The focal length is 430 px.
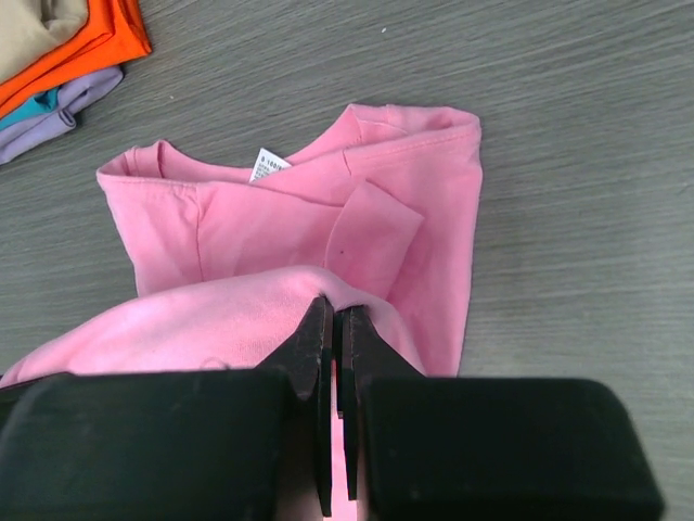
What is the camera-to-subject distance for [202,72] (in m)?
0.277

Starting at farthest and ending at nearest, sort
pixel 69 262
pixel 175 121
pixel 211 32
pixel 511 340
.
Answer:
pixel 69 262 > pixel 175 121 > pixel 211 32 > pixel 511 340

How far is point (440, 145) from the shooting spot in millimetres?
204

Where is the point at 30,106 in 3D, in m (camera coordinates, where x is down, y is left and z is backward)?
(-0.108, 0.223, -0.295)

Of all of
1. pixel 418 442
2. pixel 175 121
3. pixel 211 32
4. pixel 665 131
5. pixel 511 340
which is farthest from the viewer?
pixel 175 121

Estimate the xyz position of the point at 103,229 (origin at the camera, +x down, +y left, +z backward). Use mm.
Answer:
(-24, 194, -334)

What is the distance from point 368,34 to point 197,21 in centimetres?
12.1

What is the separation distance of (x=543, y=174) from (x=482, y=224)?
0.038 metres

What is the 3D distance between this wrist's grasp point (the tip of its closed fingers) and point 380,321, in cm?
1.4

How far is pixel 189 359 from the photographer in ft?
0.576

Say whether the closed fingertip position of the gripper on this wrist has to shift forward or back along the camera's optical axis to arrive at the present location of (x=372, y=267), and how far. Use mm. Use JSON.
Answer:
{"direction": "forward", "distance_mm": 79}

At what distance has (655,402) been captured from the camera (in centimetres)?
20.0

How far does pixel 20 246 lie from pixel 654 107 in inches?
18.82

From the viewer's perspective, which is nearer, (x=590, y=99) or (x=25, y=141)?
(x=590, y=99)

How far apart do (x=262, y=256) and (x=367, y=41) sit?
13.6 centimetres

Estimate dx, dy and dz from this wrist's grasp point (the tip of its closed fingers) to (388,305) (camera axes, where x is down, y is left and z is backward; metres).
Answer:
(-0.001, -0.018, -0.010)

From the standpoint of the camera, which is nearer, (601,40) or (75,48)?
(601,40)

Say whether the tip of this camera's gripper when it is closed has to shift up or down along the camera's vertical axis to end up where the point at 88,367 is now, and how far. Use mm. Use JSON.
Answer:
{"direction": "down", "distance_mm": 33}

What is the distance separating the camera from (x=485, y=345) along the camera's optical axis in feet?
0.749

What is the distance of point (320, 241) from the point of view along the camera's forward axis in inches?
9.66

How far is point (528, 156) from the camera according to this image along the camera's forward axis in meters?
0.207

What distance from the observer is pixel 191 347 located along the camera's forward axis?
17.5 cm

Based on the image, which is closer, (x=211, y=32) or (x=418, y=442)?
(x=418, y=442)

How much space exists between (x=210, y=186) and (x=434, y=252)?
5.69 inches

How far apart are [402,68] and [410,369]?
18.9cm

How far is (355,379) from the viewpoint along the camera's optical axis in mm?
79

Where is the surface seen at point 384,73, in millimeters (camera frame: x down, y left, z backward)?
(-101, -19, -230)
